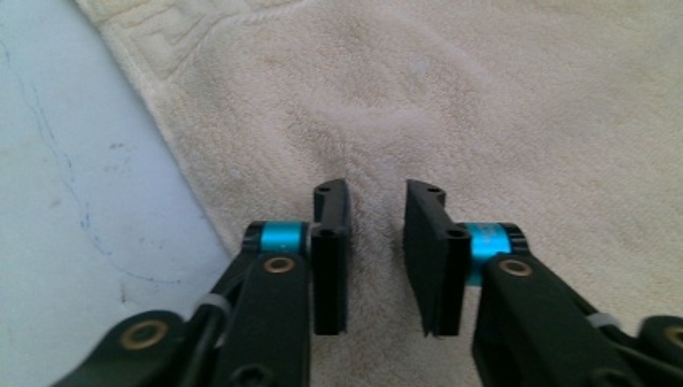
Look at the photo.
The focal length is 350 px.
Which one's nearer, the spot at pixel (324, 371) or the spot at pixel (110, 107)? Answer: the spot at pixel (324, 371)
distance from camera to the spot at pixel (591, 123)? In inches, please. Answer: around 5.3 in
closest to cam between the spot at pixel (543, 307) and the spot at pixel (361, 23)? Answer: the spot at pixel (543, 307)
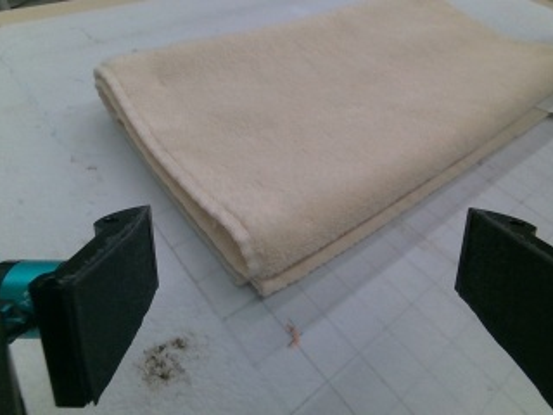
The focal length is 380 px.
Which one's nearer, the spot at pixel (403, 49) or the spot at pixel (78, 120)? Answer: the spot at pixel (78, 120)
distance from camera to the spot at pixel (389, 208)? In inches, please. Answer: around 8.7 in
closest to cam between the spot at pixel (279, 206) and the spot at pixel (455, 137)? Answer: the spot at pixel (279, 206)
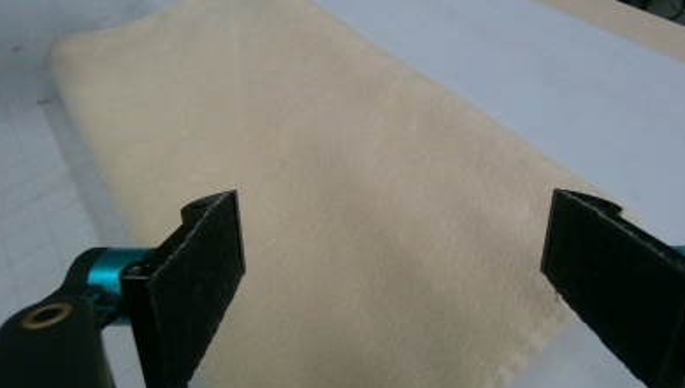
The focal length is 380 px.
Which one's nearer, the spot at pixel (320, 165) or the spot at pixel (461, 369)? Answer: the spot at pixel (461, 369)
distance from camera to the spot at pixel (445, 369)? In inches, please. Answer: around 5.3 in
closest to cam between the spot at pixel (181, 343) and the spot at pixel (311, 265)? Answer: the spot at pixel (181, 343)
